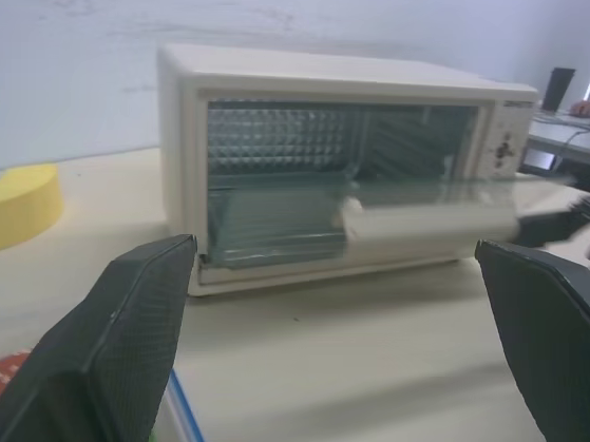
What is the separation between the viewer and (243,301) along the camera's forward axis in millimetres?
348

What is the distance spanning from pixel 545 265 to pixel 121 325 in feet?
0.24

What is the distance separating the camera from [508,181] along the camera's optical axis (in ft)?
1.22

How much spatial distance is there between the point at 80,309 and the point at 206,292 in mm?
278

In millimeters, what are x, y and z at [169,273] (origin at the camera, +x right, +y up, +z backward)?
(-25, -11, -84)

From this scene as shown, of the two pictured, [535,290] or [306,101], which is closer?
[535,290]

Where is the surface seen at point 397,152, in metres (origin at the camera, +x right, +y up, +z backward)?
(0.117, 0.078, -0.473)

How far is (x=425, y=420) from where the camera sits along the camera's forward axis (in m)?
0.26

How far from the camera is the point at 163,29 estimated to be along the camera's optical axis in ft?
2.04

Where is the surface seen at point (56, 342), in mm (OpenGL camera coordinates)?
(-35, -18, -61)

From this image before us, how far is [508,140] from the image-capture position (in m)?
0.38

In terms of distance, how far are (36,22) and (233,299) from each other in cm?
45.3

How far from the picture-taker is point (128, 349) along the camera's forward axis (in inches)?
2.59

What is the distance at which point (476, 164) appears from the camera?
0.38 meters

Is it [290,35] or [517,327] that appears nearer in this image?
[517,327]

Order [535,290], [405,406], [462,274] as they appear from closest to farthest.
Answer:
[535,290] → [405,406] → [462,274]

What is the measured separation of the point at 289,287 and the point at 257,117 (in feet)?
0.65

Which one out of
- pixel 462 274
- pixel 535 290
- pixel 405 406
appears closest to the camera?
pixel 535 290

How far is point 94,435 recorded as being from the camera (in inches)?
2.45

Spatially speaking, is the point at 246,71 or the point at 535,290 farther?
the point at 246,71

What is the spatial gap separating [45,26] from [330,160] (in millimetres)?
400

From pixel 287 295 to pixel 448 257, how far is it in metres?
0.17

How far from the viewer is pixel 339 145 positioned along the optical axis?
1.706 feet
